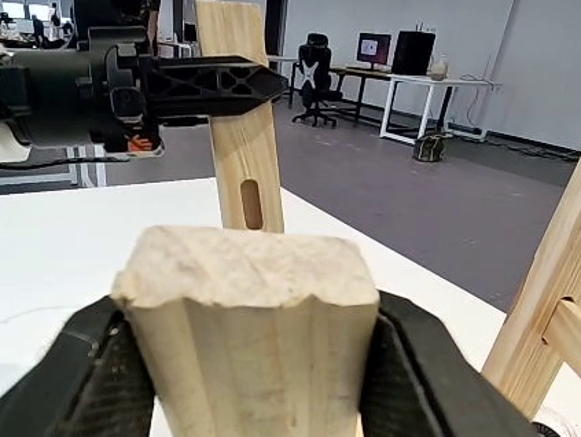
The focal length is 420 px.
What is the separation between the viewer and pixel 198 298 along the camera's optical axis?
68mm

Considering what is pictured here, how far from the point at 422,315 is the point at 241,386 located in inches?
1.41

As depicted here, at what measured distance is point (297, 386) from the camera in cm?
7.7

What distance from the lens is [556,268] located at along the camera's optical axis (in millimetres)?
232

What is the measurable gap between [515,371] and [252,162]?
19.6 centimetres

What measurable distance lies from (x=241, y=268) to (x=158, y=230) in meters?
0.020

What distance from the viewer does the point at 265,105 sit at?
0.240m

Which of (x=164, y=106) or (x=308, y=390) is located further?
(x=164, y=106)

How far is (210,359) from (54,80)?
194 millimetres

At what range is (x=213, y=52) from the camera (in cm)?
22.7

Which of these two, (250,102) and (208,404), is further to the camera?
(250,102)

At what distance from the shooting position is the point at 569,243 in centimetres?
22.7

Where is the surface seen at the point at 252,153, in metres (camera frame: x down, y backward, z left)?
(-0.037, -0.242, 0.022)

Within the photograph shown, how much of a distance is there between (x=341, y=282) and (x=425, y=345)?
0.017 m

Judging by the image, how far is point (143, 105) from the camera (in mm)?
207

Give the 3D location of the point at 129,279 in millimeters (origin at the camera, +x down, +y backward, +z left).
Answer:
(11, -71, 28)

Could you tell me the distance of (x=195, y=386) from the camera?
7.6 cm

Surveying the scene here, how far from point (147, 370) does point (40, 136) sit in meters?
0.188

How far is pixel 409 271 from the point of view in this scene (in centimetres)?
57.3

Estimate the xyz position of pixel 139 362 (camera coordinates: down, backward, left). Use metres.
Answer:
(0.026, -0.073, 0.028)

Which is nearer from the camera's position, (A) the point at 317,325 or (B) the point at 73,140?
(A) the point at 317,325
